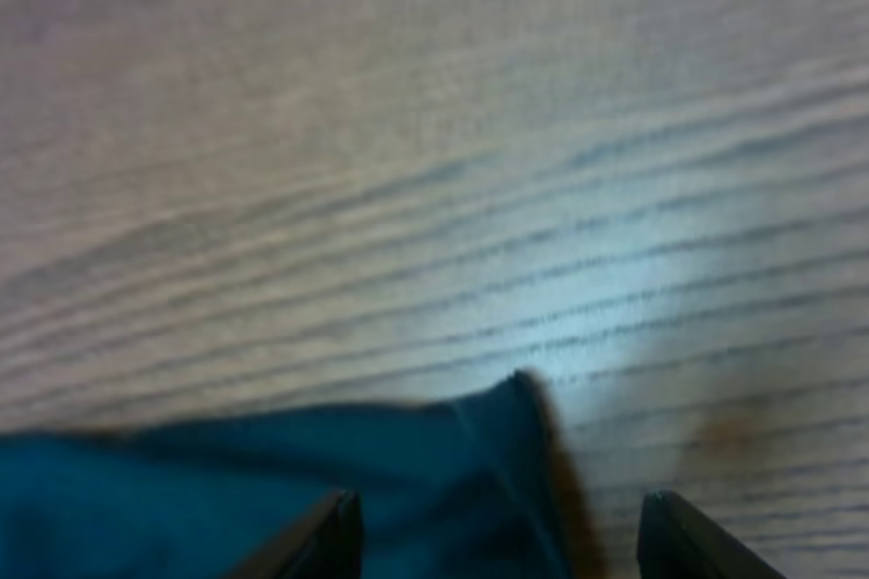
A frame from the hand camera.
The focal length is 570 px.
Question: State the lateral offset of the dark garment at x=97, y=525 with respect to the gripper tips.
[a] left by 13.3 cm
[b] right by 13.3 cm
Answer: a

Question: How far ahead of your fingertips is the dark garment at x=97, y=525, counting only the way the gripper faces?
[a] 6.7 cm
[b] 12.3 cm
[c] 22.6 cm
Answer: a

